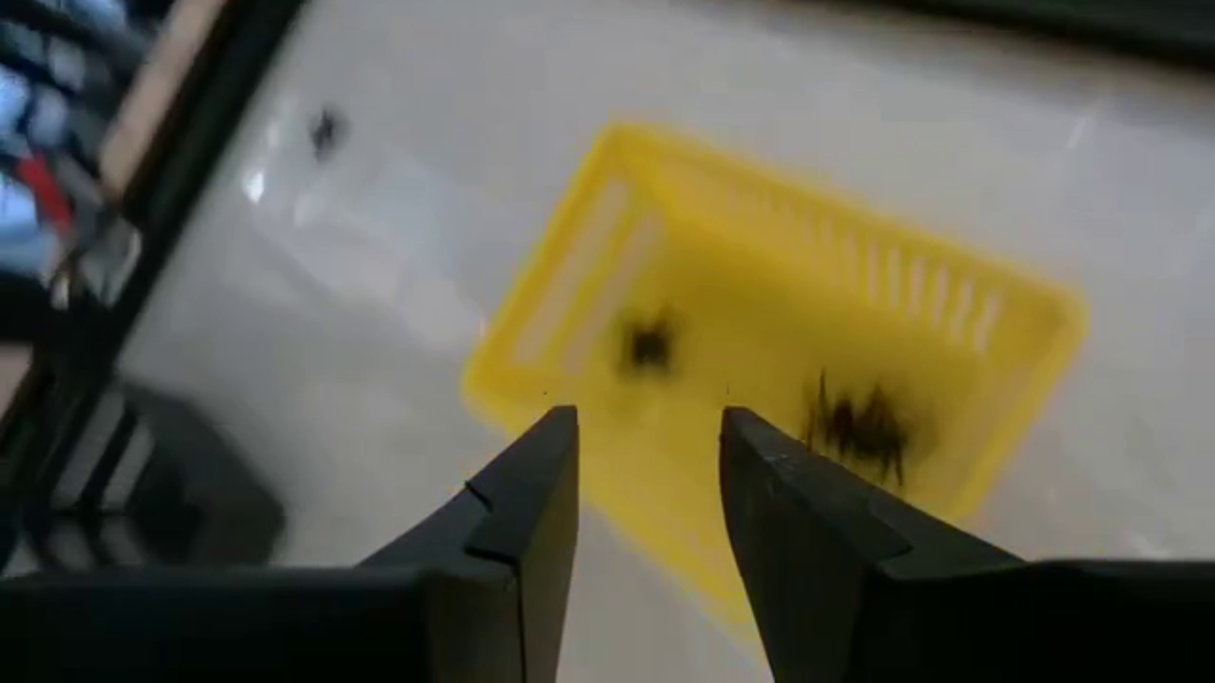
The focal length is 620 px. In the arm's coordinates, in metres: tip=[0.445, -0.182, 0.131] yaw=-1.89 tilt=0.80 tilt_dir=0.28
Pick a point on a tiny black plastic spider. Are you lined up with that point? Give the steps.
Tiny black plastic spider: at (866, 435)
Spot straight below the gripper: (819, 477)
Offset right in the image ≈ 0.018 m
Offset up in the image ≈ 0.012 m
Image right, in the arm's axes = (cos(yaw), sin(yaw)) = (cos(-1.89), sin(-1.89)) = (-0.314, -0.949)
Image up, in the arm's axes = (-sin(yaw), cos(yaw)) = (0.949, -0.314)
Move = offset right × image right + offset up × image up = 0.018 × (-0.314, -0.949) + 0.012 × (0.949, -0.314) = (0.006, -0.021) m
Goal = tip + move = (0.445, -0.182) + (0.006, -0.021) = (0.451, -0.203) m
Length of the move = √(0.006² + (-0.021)²) = 0.022 m
Lined up (within 0.02 m)? 0.022 ≥ 0.02, so no
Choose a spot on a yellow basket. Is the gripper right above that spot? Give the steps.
Yellow basket: at (800, 291)
Spot straight below the gripper: (819, 477)
Offset right in the image ≈ 0.000 m
Offset up in the image ≈ 0.065 m
Image right, in the arm's axes = (cos(yaw), sin(yaw)) = (cos(-1.89), sin(-1.89)) = (-0.314, -0.949)
Image up, in the arm's axes = (-sin(yaw), cos(yaw)) = (0.949, -0.314)
Move = offset right × image right + offset up × image up = 0.000 × (-0.314, -0.949) + 0.065 × (0.949, -0.314) = (0.062, -0.020) m
Goal = tip + move = (0.445, -0.182) + (0.062, -0.020) = (0.507, -0.202) m
Length of the move = √(0.062² + (-0.020)²) = 0.065 m
Lined up (within 0.02 m)? 0.065 ≥ 0.02, so no
